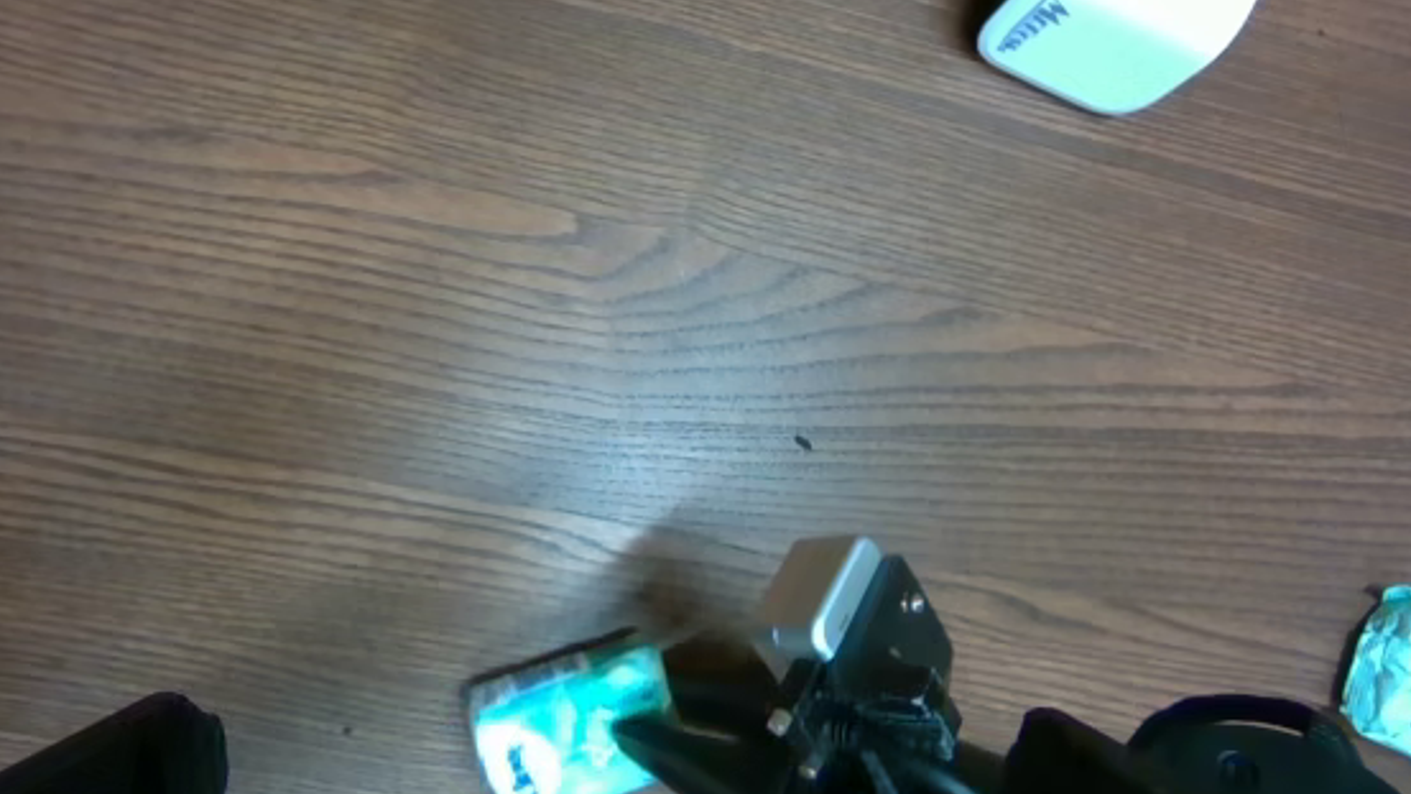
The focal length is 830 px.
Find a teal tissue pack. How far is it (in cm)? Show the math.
Position in the image: (542, 708)
Edge pixels: (483, 764), (669, 702)
Apparent size = sqrt((669 - 483)^2 + (764 - 702)^2) = 196 px
Actual size ≈ 7.3 cm
Distance = focal length * actual size / apparent size = 830 * 7.3 / 196 = 30.9 cm
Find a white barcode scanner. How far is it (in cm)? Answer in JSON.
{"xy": [1103, 44], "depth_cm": 34.3}
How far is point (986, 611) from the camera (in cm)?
37.0
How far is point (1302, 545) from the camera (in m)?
0.40
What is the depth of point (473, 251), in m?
0.34
